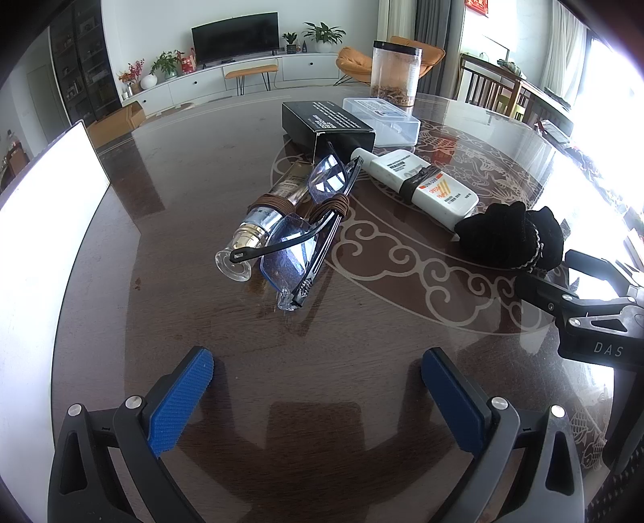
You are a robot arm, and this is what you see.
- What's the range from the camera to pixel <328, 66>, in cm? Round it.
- 192 cm
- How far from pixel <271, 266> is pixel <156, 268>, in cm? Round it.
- 9 cm
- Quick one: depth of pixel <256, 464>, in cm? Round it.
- 9 cm
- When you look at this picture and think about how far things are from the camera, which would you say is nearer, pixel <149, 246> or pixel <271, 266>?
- Pixel <271, 266>
